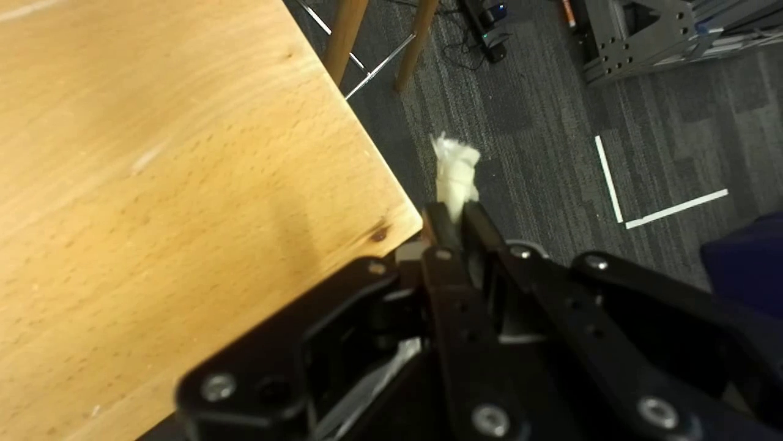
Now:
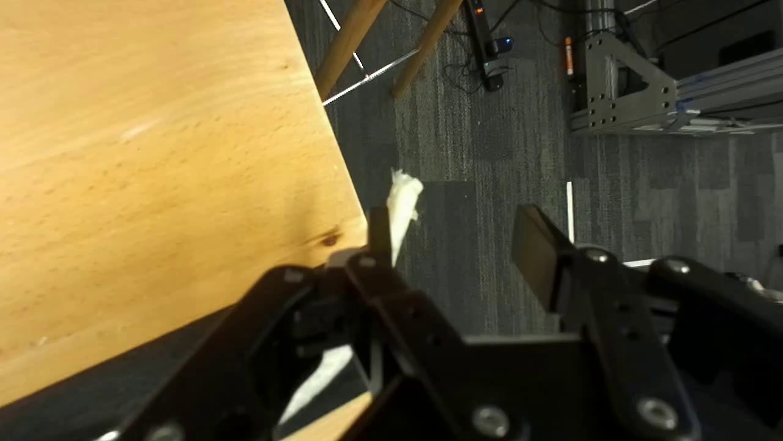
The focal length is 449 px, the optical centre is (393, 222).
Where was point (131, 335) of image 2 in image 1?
hidden
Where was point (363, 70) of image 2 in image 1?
[363, 68]
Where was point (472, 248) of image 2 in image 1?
[512, 225]
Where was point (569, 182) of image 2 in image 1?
[597, 137]
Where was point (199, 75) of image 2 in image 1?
[200, 83]
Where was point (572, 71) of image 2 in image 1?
[574, 22]
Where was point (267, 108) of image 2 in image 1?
[279, 104]
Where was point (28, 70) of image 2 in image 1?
[18, 117]
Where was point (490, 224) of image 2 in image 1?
[525, 197]
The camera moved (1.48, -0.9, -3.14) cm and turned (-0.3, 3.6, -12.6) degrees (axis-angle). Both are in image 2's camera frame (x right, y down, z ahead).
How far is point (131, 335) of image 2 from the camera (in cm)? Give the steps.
Same point in image 1: hidden, so can't triangulate
Depth by eye ≈ 23.5 cm
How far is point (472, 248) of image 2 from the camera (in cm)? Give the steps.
Same point in image 1: (512, 225)
Lens distortion: small
Corrected for the turn = (512, 225) rotated by (0.3, -3.6, 12.6) degrees = (479, 245)
Shift in x = 479 − 472 = 7 px, too small to triangulate
Depth by eye ≈ 132.3 cm
